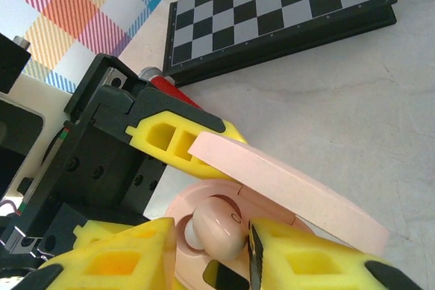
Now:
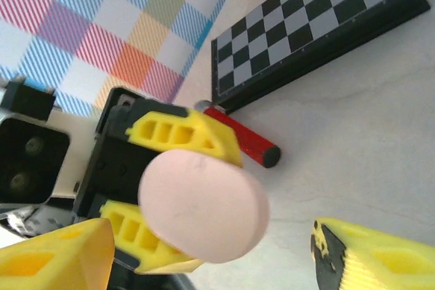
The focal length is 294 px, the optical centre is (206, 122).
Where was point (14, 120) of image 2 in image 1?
moved
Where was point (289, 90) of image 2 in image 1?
[248, 75]
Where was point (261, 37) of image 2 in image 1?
[228, 12]
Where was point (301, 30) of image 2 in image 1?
[273, 14]
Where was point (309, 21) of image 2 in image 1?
[282, 6]
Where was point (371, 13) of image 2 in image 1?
[345, 14]
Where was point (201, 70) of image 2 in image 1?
[152, 33]
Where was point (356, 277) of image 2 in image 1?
on the gripper
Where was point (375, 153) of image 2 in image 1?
[325, 153]
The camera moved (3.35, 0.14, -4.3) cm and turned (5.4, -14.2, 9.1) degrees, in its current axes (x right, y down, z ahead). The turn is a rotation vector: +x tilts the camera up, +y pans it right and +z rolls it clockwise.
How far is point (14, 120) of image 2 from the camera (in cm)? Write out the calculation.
Match in image 1: it moved, so can't triangulate
Depth by eye ≈ 13.1 cm
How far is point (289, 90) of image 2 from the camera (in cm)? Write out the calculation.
Match in image 1: (248, 75)
Lens distortion: small
Corrected for the turn = (248, 75) rotated by (-5.4, 14.2, -9.1) degrees = (319, 89)
Parallax in x = 319 - 289 = 30 px
Pixels from centre = 319 - 206 = 113 px
Depth = (focal length * move right - pixels from centre * move ahead) / parallax = (294 * 3.35 - 113 * (-4.3)) / 30 = (984.9 - (-485.9)) / 30 = 1470.8 / 30 = 49.0 cm
